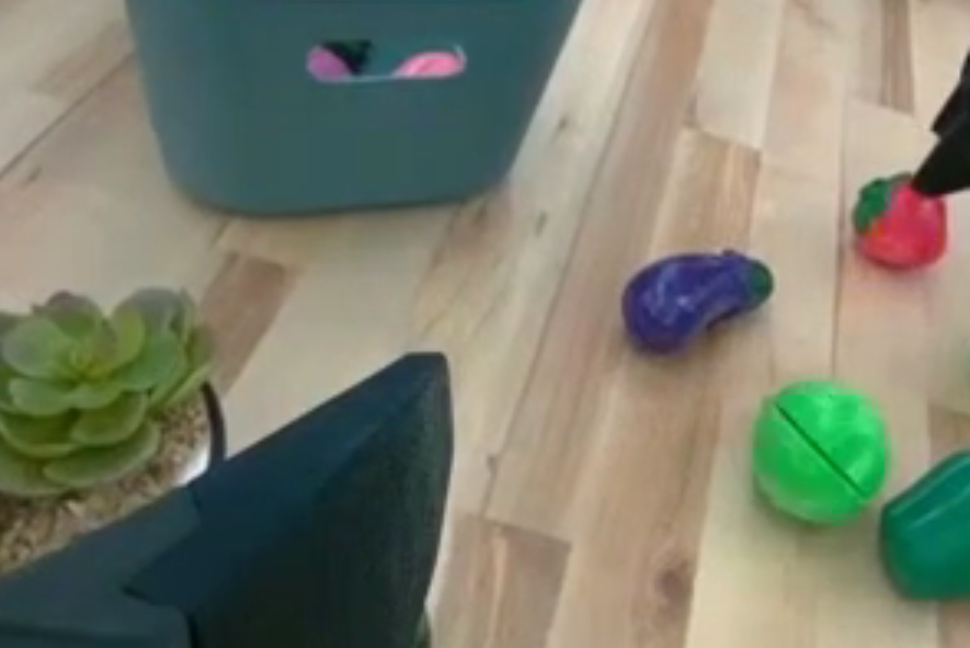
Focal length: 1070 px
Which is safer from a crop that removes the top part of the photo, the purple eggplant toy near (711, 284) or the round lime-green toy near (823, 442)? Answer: the round lime-green toy
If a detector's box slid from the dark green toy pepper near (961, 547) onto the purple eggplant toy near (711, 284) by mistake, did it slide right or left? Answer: left
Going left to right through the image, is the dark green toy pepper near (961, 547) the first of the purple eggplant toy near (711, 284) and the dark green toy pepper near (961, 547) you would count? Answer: no
